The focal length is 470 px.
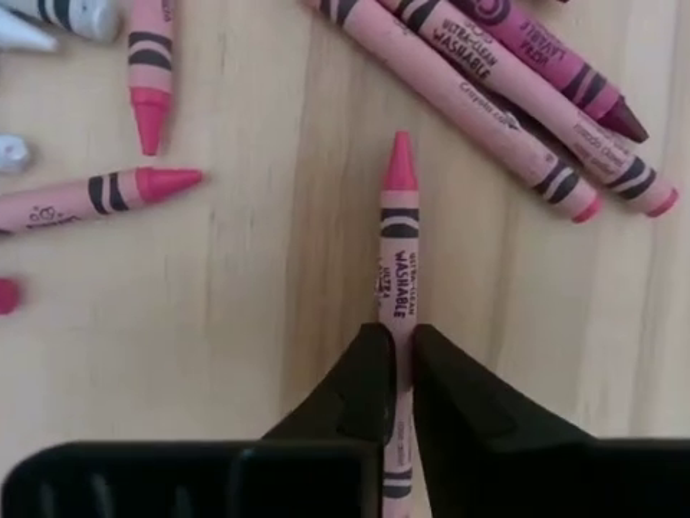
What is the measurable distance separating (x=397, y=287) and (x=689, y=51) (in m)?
0.09

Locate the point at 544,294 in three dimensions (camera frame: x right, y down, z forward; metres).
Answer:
(0.047, 0.008, 0.109)

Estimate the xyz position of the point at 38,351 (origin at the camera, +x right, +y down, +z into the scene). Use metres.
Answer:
(-0.071, 0.021, 0.109)

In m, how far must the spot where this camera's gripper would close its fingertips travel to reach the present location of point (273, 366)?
0.03

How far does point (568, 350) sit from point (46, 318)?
0.402ft

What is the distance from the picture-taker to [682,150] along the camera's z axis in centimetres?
10.6

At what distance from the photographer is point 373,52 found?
10.0 cm

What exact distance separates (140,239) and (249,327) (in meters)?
0.03

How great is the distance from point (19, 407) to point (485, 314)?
0.366 feet

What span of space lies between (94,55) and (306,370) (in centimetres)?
8.4

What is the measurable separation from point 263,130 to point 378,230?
1.35 inches

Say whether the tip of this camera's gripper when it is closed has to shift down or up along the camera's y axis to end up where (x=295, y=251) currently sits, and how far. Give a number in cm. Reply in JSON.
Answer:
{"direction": "up", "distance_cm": 2.1}

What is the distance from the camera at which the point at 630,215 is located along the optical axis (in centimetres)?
10.7

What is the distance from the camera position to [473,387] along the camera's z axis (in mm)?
73

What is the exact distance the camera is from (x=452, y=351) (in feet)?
0.29

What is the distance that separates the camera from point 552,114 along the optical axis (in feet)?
0.32

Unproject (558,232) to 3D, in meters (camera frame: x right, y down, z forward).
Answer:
(0.050, -0.006, 0.107)

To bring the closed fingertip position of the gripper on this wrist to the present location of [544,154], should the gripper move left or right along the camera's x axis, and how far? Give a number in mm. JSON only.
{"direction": "right", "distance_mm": 29}

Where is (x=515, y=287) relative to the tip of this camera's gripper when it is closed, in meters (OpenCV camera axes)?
(0.026, -0.013, 0.000)

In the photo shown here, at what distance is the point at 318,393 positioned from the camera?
0.233 ft

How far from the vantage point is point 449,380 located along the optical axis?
0.251ft

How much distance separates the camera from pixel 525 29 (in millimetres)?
98
